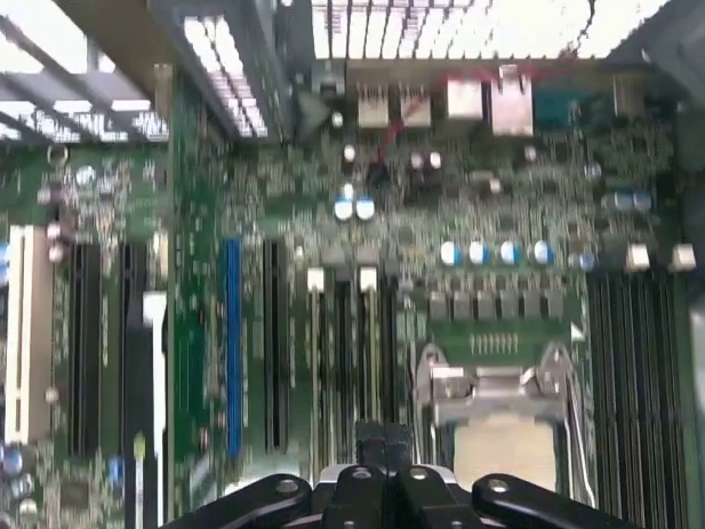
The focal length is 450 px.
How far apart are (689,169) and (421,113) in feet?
0.41

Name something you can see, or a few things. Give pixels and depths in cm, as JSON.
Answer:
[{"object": "square CPU socket", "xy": [496, 427], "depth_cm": 19.1}]

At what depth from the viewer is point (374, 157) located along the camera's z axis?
204 millimetres

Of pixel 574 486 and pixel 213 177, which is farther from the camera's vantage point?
pixel 574 486

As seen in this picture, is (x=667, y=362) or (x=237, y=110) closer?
(x=237, y=110)

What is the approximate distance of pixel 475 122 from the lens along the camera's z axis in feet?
0.61

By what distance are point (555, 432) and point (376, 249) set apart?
4.38 inches

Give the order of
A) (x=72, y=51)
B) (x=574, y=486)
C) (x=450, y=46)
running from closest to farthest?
(x=72, y=51), (x=450, y=46), (x=574, y=486)

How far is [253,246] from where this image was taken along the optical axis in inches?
7.87

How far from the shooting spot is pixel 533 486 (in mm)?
108

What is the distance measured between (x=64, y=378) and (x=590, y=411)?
22.9 centimetres

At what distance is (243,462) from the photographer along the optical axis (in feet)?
0.63

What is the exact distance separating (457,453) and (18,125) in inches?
8.70

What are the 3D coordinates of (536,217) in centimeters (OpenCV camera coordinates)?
(8.3, -2.1, 20.5)

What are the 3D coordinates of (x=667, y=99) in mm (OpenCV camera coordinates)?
(147, -77, 210)

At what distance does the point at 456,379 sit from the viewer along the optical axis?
0.638ft

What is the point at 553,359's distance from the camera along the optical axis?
20.0 cm

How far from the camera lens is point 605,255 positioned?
20.0cm
